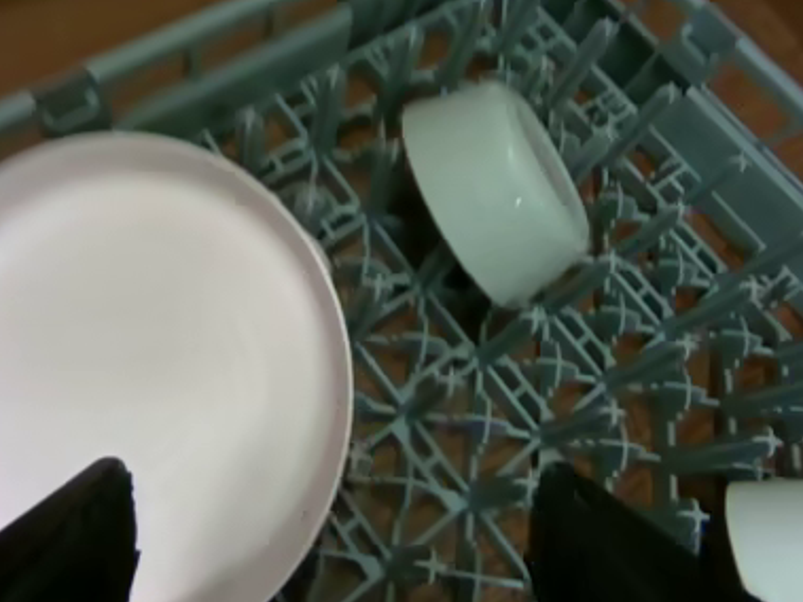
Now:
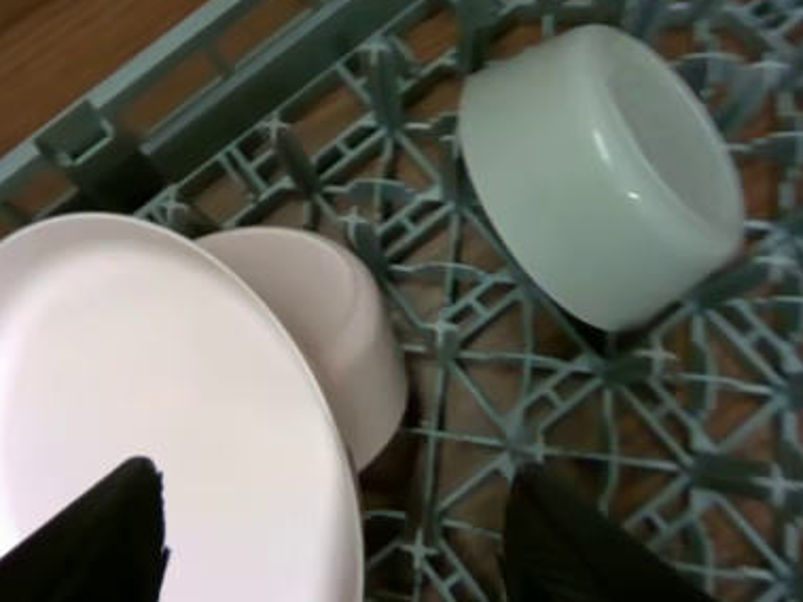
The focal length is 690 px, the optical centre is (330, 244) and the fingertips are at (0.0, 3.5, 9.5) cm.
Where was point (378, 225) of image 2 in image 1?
[315, 221]
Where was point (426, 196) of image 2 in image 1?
[346, 208]
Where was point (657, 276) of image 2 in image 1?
[539, 261]
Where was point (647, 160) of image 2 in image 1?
[543, 173]
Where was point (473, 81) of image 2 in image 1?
[411, 107]
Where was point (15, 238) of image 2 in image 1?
[44, 157]
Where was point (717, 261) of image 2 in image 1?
[577, 256]
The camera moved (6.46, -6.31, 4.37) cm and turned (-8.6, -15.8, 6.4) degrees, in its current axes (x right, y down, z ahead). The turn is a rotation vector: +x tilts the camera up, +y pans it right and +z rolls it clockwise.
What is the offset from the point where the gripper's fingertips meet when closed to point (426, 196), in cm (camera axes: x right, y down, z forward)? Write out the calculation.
In image 1: (346, 208)
Lens distortion: small
With the camera's turn undone = (346, 208) rotated by (8.6, 15.8, -6.4) degrees = (534, 85)
Parallax in y = 85 - 196 = -111 px
Pixels from centre = 85 - 244 = -159 px
Depth = (focal length · move down - pixels from centre · move ahead) / parallax = (690 · (-6.31) - (-159) · 4.37) / (-111) = (-4353.9 - (-694.83)) / (-111) = -3659.07 / (-111) = 33.0 cm
Right of the camera = (x - centre x) · depth / focal length = (426 - 330) · 33.0 / 690 = 4.6 cm
Down from the camera = (y - centre y) · depth / focal length = (196 - 244) · 33.0 / 690 = -2.3 cm
From the fingertips = (right, down, depth) - fingertips = (4.6, -2.3, 33.0) - (0.0, 3.5, 9.5) = (4.6, -5.8, 23.5) cm
Between the fingers? no
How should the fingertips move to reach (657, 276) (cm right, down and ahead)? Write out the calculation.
In image 1: (539, 261)
Lens distortion: small
With the camera's turn undone = (539, 261) rotated by (8.6, 15.8, -6.4) degrees = (770, 113)
Parallax in y = 113 - 276 = -163 px
Pixels from centre = 113 - 244 = -131 px
Depth = (focal length · move down - pixels from centre · move ahead) / parallax = (690 · (-6.31) - (-131) · 4.37) / (-163) = (-4353.9 - (-572.47)) / (-163) = -3781.43 / (-163) = 23.2 cm
Right of the camera = (x - centre x) · depth / focal length = (657 - 330) · 23.2 / 690 = 11.0 cm
Down from the camera = (y - centre y) · depth / focal length = (276 - 244) · 23.2 / 690 = 1.1 cm
From the fingertips = (right, down, depth) - fingertips = (11.0, 1.1, 23.2) - (0.0, 3.5, 9.5) = (11.0, -2.4, 13.7) cm
Between the fingers? no
